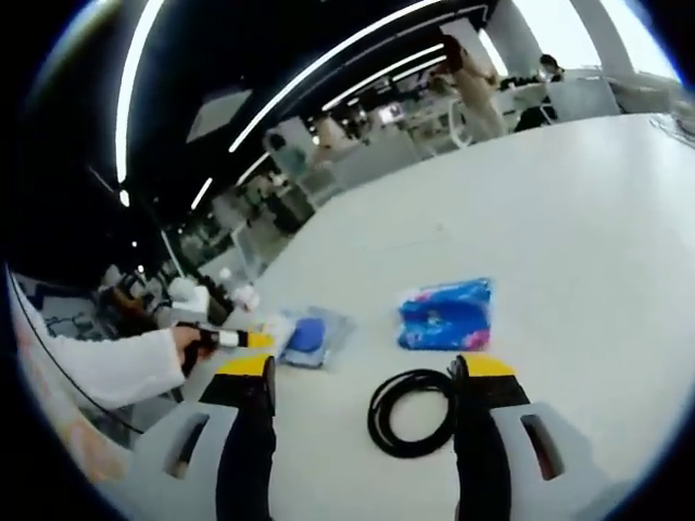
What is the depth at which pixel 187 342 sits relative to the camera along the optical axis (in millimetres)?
268

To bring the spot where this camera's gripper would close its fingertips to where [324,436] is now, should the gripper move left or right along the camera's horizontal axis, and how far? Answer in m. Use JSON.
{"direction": "left", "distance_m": 0.058}

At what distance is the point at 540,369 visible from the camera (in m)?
0.16

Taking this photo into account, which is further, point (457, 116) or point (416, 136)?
point (416, 136)

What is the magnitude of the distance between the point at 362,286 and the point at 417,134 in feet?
10.67

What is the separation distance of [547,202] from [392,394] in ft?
1.42

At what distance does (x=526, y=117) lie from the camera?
1763 millimetres

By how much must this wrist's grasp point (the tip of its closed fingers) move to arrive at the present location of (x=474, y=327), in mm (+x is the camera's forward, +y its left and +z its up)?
(120, -128, -35)

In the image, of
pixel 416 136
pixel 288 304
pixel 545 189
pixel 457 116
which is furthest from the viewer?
pixel 416 136

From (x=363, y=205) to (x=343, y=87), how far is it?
15.527 feet

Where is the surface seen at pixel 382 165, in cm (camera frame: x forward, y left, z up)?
(112.3, -11.7, 45.7)

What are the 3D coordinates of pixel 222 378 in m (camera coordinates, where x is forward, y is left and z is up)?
(0.076, 0.060, -0.054)

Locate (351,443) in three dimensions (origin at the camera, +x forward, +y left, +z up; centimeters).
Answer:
(20.7, 1.1, -22.8)

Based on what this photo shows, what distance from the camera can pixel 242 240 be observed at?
152.3 cm

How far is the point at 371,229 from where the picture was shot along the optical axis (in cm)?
64.9

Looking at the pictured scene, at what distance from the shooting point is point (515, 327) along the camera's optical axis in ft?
0.72

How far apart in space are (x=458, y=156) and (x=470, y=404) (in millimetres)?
882

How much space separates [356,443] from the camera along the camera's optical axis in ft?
0.67

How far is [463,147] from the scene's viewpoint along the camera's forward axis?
6.274ft

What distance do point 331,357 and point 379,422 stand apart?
0.511 ft

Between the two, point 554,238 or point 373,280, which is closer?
point 554,238

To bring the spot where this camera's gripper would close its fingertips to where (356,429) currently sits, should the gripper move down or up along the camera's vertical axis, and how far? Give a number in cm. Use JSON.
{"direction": "down", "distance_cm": 15.9}

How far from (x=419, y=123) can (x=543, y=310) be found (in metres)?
3.40

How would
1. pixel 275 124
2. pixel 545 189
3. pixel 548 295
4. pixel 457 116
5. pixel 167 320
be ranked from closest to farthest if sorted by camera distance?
pixel 548 295
pixel 167 320
pixel 545 189
pixel 457 116
pixel 275 124

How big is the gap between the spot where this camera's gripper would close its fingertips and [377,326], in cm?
23.2

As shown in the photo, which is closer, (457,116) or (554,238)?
(554,238)

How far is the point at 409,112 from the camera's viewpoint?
306.4 centimetres
